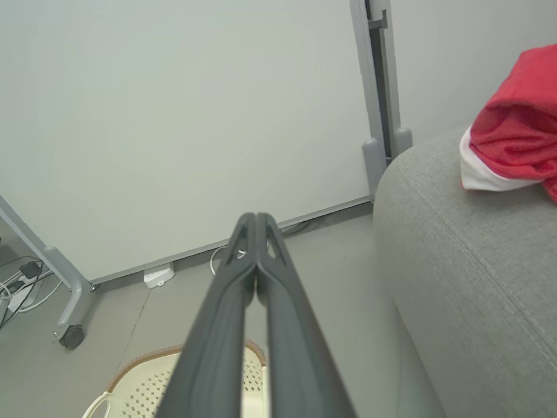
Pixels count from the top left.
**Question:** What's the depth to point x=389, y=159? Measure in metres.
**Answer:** 0.770 metres

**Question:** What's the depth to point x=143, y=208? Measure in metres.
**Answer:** 0.763 metres

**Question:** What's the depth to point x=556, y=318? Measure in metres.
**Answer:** 0.194 metres

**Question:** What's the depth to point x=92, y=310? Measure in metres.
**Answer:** 0.889 metres

